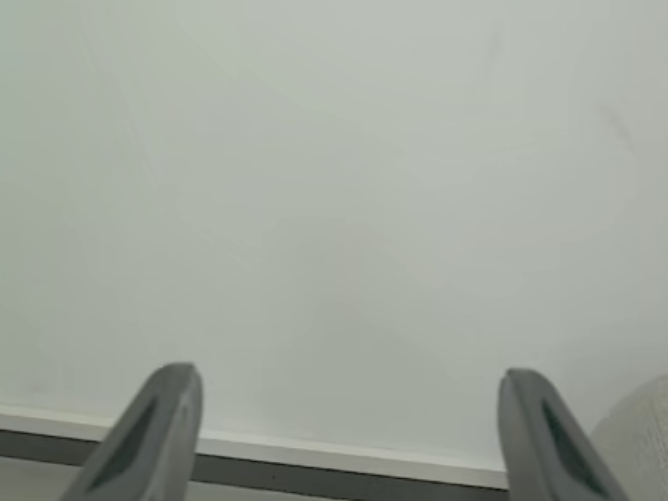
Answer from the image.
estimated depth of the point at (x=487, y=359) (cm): 73.5
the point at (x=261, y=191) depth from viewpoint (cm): 71.0
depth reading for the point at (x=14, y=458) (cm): 88.1
